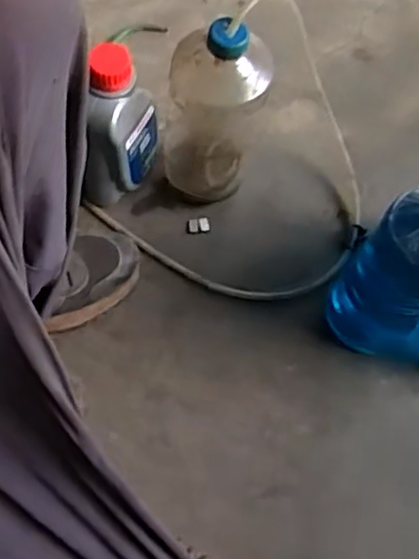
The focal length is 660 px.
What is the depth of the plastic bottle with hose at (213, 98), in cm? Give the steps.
Edges: (244, 22), (191, 198)
True size ~ 20.5 cm
Apparent size = sqrt((244 - 191)**2 + (198 - 22)**2) = 184 px
Depth = focal length * true size / apparent size = 660 * 20.5 / 184 = 73.5 cm
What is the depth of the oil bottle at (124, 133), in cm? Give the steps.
Edges: (120, 42), (113, 204)
True size ~ 18.5 cm
Apparent size = sqrt((120 - 113)**2 + (204 - 42)**2) = 162 px
Depth = focal length * true size / apparent size = 660 * 18.5 / 162 = 75.4 cm
